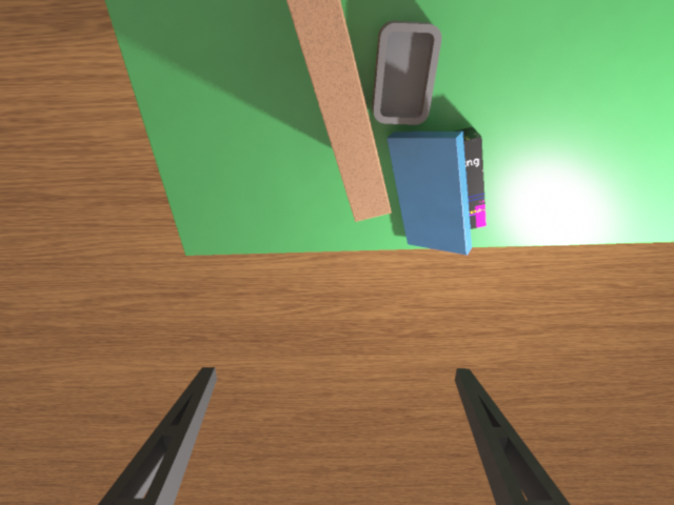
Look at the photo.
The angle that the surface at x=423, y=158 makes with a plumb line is 54 deg.
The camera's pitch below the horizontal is 54 deg.
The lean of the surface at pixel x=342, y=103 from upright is 90 deg.
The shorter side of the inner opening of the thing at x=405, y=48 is 5.1 centimetres.
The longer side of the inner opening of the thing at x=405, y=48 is 9.0 centimetres.
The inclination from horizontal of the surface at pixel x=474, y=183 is 0 deg.
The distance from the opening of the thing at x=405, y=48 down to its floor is 1.6 centimetres.
